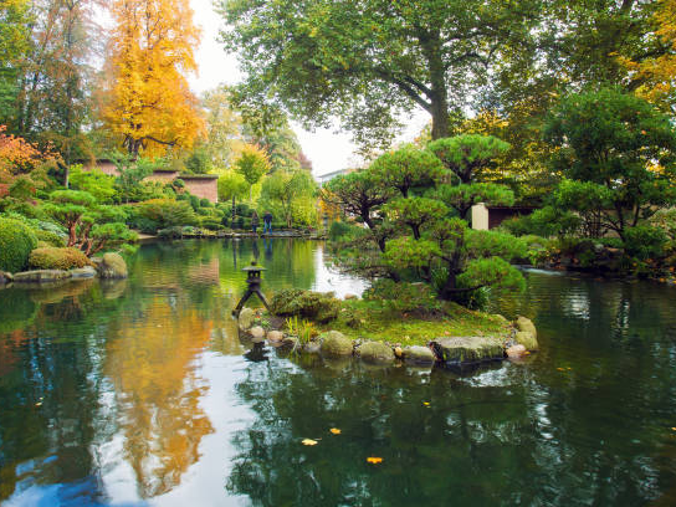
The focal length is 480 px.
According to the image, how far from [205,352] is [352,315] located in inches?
77.9

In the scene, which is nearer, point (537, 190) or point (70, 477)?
point (70, 477)

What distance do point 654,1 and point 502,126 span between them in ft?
16.2

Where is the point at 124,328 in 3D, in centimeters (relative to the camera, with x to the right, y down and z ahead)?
(-307, 108, 687)

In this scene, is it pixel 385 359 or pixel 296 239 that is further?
pixel 296 239

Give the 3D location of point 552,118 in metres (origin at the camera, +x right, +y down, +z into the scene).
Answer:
(5.77, -3.63, 12.92)

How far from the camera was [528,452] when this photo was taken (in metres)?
3.40

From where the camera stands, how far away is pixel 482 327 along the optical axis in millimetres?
6332

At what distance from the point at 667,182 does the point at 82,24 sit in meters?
25.6

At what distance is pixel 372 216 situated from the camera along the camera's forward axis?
745 cm

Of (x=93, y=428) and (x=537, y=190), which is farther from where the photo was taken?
(x=537, y=190)

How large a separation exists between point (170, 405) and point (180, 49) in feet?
92.4

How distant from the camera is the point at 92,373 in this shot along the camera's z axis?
497 cm

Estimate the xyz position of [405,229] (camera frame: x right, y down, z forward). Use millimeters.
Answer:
(942, -338, 6668)

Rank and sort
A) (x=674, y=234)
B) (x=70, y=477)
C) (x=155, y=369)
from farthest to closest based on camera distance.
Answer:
(x=674, y=234)
(x=155, y=369)
(x=70, y=477)

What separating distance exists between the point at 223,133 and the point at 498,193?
41.9 metres

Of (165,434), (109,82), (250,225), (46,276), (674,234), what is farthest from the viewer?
(250,225)

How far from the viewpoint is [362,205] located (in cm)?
691

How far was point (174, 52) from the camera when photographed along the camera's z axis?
2778 centimetres

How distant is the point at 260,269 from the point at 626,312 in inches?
247

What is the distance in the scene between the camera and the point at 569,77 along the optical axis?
14344 millimetres

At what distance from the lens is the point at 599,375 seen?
5.05 m

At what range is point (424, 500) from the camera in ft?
9.29
